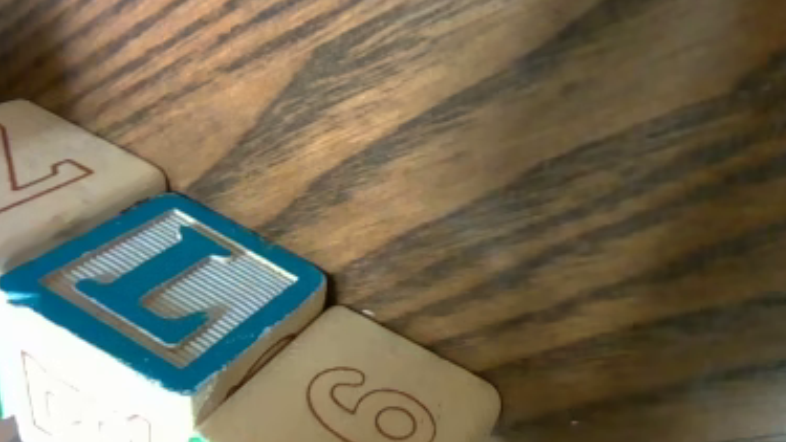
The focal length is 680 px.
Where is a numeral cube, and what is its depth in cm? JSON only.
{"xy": [160, 304], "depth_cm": 8.6}
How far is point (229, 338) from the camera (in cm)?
8.6
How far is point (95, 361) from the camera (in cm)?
8.0
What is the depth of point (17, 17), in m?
0.099
